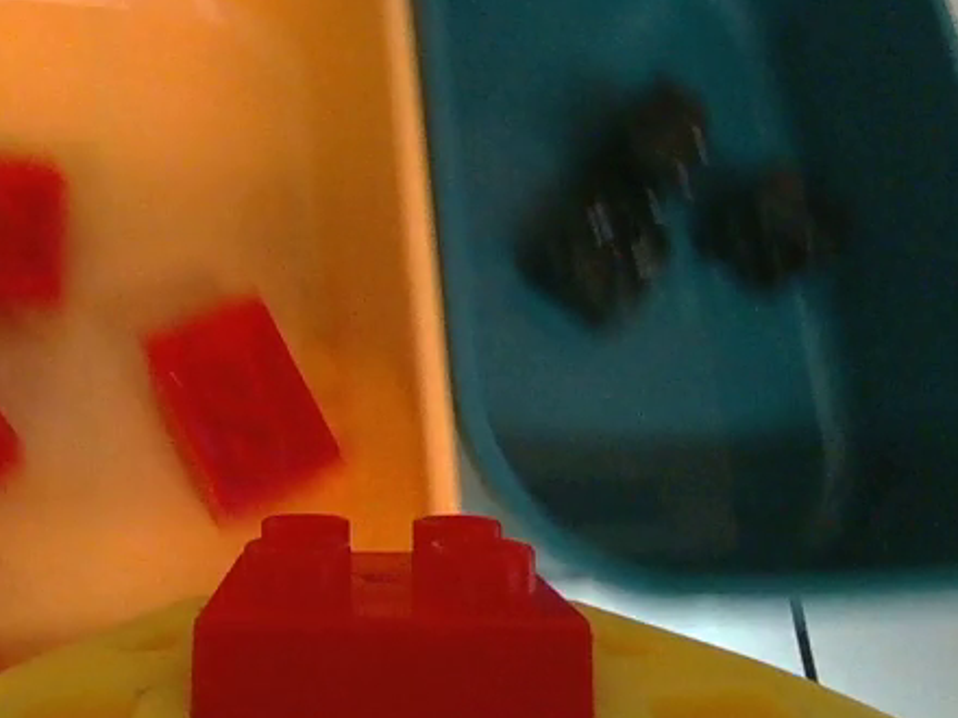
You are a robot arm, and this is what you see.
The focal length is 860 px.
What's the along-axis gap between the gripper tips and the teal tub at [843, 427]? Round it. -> 0.16 m.
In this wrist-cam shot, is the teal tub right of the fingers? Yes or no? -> Yes.
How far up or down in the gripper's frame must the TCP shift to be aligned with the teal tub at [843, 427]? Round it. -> 0.07 m down.
